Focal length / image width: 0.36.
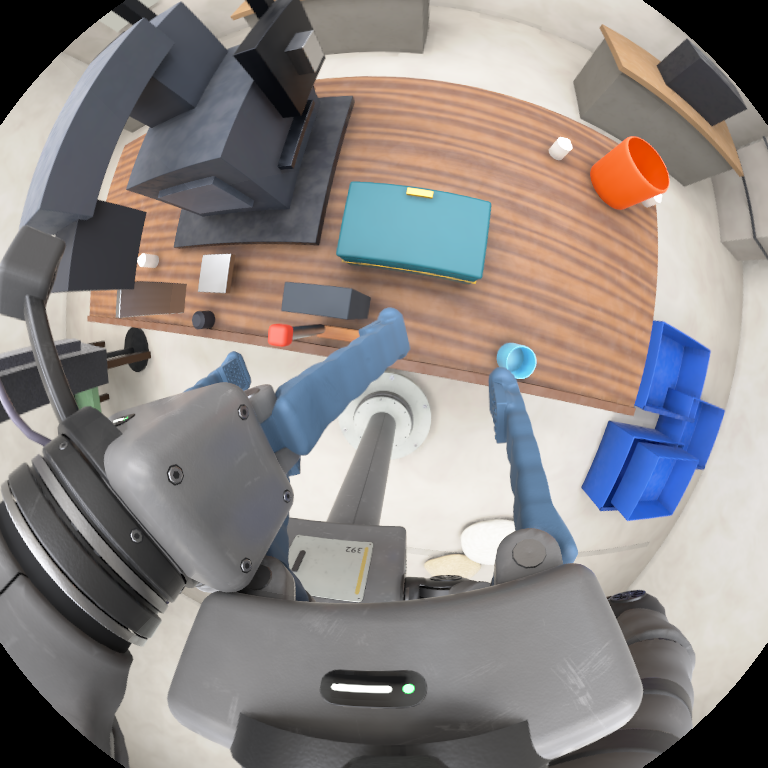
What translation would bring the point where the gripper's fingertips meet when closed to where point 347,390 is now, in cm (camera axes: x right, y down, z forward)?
(-2.0, -1.3, -5.7)

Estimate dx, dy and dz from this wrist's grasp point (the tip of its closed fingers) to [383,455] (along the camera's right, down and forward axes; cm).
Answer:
(-0.6, 25.8, 87.1)

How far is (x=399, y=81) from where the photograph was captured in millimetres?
531

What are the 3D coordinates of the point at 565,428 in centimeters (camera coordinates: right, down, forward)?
(117.9, 28.9, 153.2)

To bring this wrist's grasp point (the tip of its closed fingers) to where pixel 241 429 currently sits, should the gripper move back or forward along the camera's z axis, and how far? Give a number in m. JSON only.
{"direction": "back", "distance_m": 0.111}

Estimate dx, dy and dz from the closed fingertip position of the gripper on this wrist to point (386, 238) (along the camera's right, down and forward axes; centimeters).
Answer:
(0.1, -34.2, 39.1)

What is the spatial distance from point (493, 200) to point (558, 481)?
1.819 m

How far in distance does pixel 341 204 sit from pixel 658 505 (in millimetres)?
2609

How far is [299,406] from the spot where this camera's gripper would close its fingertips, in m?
0.096

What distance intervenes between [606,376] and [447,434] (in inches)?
40.64

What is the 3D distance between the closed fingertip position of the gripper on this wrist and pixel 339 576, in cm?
44.7

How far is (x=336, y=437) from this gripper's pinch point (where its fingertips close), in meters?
1.581

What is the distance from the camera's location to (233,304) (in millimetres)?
767

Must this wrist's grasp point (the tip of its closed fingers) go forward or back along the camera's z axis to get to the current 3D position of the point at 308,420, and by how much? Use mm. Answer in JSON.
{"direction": "back", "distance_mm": 86}

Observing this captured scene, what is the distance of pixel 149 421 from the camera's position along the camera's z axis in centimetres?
5.1

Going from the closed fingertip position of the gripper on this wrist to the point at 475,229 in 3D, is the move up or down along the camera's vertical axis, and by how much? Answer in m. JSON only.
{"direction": "up", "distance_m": 0.365}

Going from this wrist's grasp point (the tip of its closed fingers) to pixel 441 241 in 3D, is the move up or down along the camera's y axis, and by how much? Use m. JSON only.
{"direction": "up", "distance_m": 0.333}

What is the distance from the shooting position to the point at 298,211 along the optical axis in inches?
25.62

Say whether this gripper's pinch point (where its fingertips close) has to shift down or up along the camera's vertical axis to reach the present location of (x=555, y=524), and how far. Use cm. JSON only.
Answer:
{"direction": "down", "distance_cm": 2.5}

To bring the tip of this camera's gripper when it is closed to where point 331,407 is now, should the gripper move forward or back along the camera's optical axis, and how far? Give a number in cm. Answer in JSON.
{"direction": "back", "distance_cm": 6.7}
